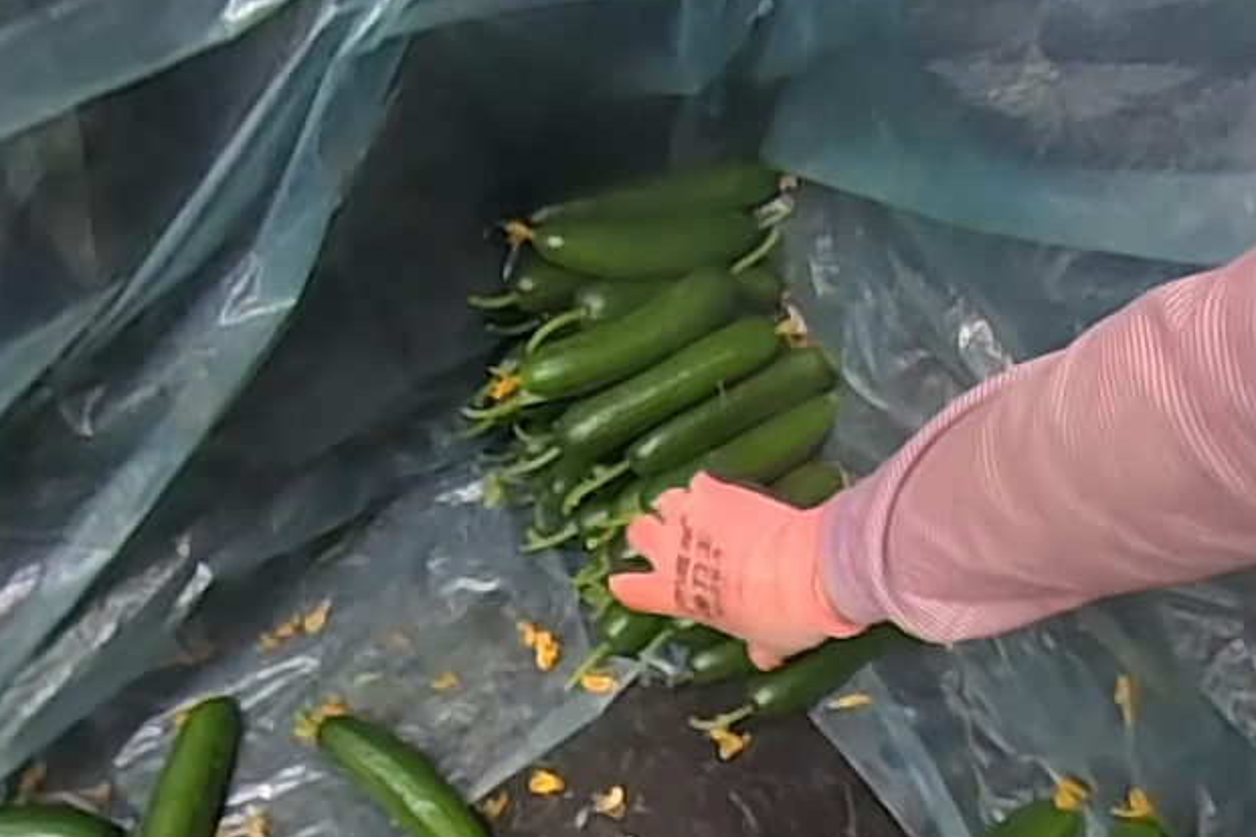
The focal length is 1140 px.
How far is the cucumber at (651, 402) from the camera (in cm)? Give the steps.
Opposite edges: (552, 451), (778, 334)
Physical size ≈ 15.4 cm
Apparent size = √((778 - 552)² + (451 - 334)²) = 254 px
Distance = focal length · physical size / apparent size = 1140 · 15.4 / 254 = 69.1 cm
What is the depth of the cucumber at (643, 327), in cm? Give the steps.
Opposite edges: (522, 393), (739, 288)
Physical size ≈ 14.5 cm
Apparent size = √((739 - 522)² + (393 - 288)²) = 241 px
Distance = focal length · physical size / apparent size = 1140 · 14.5 / 241 = 68.6 cm
